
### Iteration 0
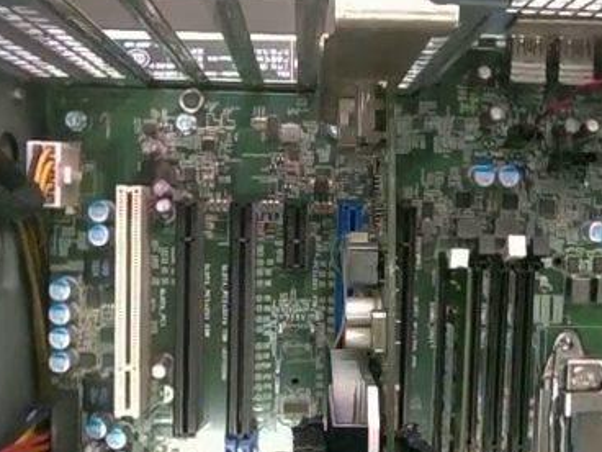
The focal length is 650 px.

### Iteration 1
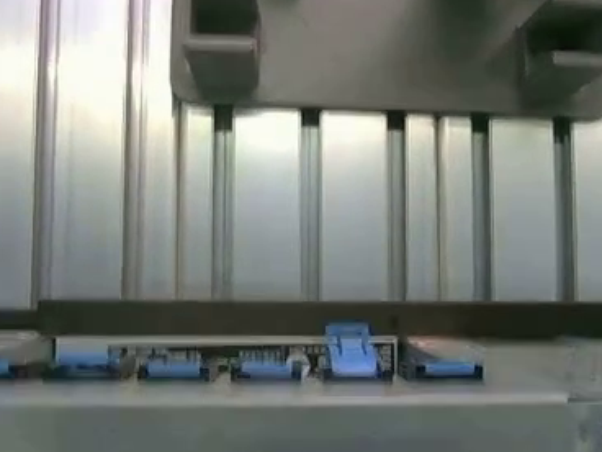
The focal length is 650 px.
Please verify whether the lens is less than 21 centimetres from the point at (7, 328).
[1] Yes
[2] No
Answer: [2] No
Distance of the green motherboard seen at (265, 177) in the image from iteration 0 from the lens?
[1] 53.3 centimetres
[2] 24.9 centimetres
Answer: [2] 24.9 centimetres
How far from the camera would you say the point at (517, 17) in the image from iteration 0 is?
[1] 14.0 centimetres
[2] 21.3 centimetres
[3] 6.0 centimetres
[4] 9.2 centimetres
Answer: [2] 21.3 centimetres
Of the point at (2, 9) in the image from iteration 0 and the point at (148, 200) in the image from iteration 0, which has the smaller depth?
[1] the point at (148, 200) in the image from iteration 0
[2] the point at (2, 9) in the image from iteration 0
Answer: [2] the point at (2, 9) in the image from iteration 0
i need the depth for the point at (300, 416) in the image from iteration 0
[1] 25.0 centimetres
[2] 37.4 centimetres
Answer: [1] 25.0 centimetres
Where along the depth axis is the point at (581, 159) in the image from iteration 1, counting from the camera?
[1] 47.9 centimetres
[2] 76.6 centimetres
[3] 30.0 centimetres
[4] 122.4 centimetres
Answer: [3] 30.0 centimetres
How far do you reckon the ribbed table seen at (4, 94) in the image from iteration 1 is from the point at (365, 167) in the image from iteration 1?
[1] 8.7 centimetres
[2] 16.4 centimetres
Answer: [2] 16.4 centimetres
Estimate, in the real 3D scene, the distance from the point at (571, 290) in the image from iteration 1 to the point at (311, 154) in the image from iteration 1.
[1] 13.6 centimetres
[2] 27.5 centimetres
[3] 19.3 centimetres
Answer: [1] 13.6 centimetres
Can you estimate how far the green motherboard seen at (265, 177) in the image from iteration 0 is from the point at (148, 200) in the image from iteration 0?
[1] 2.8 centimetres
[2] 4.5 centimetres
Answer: [2] 4.5 centimetres
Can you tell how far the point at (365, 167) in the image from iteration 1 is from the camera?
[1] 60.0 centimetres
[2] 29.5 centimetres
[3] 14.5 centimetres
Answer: [2] 29.5 centimetres
